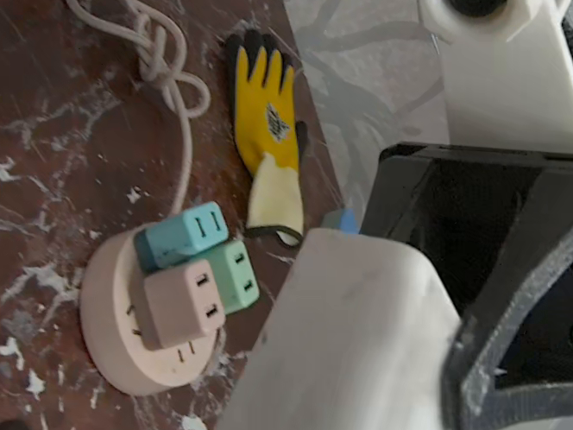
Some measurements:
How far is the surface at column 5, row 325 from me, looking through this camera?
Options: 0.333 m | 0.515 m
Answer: 0.333 m
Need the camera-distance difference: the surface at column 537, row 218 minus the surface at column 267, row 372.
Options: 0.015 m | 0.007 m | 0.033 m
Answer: 0.033 m
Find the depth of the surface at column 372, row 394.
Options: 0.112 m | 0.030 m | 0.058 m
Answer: 0.112 m
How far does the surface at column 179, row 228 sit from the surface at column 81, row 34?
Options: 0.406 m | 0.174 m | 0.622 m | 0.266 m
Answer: 0.174 m
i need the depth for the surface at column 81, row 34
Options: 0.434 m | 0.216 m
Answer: 0.434 m
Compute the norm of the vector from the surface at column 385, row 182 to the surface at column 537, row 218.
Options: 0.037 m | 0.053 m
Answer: 0.053 m
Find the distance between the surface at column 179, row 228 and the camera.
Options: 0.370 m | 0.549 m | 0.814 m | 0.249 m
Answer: 0.370 m
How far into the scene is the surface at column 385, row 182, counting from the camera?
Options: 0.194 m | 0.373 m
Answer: 0.194 m
